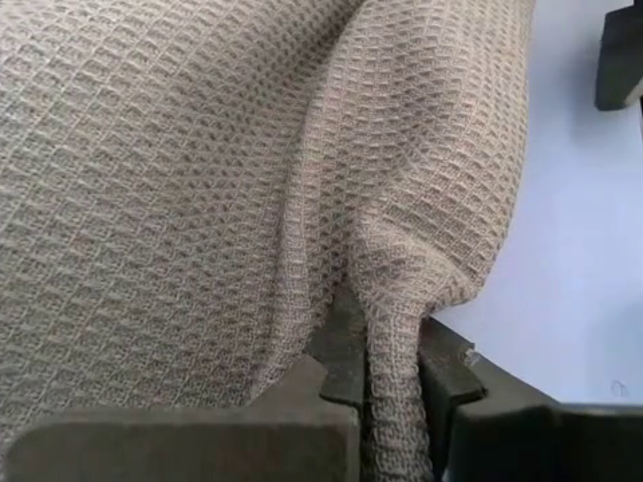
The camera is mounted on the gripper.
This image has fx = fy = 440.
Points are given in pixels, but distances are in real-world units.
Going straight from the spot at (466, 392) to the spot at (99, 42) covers 0.111 metres.
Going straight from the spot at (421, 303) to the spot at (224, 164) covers 0.067 metres.
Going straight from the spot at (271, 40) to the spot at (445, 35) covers 0.049 metres.
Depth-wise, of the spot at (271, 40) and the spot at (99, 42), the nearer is the spot at (99, 42).
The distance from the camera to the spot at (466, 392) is 0.060 metres.
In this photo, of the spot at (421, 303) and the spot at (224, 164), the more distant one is the spot at (224, 164).
